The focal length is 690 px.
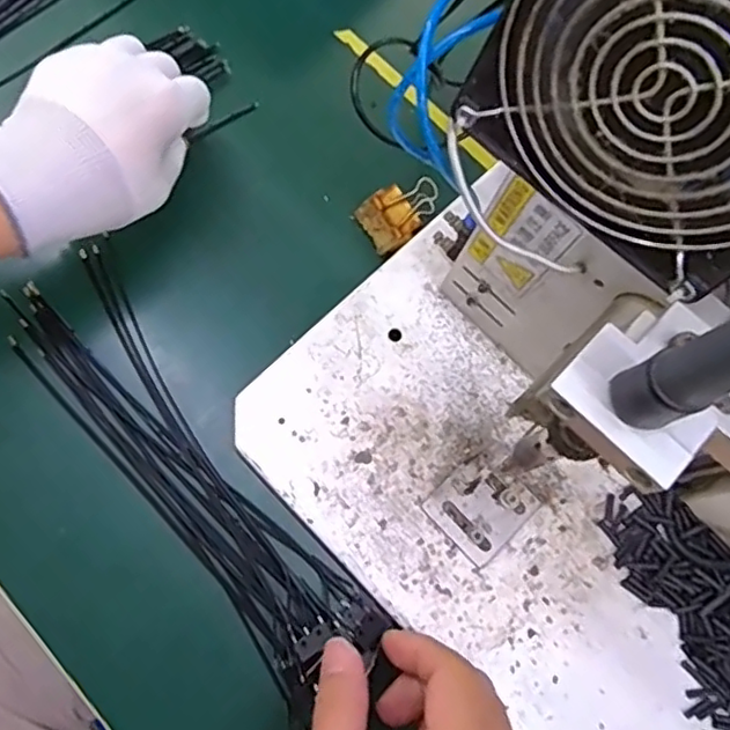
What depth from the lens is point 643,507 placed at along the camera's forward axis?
392 mm

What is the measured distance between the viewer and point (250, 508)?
1.253 ft

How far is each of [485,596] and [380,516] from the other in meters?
0.07

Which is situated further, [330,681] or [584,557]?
[584,557]

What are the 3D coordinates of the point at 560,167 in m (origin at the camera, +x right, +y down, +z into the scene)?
(0.073, -0.075, 0.265)

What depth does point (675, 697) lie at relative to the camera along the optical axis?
14.50 inches

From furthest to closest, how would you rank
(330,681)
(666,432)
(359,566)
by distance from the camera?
(359,566)
(330,681)
(666,432)

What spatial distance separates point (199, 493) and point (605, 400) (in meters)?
0.25

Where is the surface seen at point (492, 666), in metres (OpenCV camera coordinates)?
(0.063, 0.151, 0.360)

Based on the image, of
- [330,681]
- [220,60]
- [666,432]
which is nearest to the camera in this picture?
[666,432]

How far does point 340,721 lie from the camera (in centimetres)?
29.4

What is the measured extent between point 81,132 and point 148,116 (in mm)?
35

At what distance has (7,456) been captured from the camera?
1.312 feet

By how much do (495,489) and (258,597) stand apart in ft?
0.46

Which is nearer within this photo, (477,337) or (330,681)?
(330,681)

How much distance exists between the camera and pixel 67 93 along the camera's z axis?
338 mm

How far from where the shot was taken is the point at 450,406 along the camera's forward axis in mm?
397

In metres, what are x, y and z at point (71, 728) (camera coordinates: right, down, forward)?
(-0.207, 0.255, 0.478)

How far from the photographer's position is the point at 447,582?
370 millimetres

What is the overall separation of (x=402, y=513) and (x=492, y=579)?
0.06 meters

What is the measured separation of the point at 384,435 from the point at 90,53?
0.872 feet

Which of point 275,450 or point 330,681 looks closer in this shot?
point 330,681

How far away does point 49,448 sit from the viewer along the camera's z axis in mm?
409
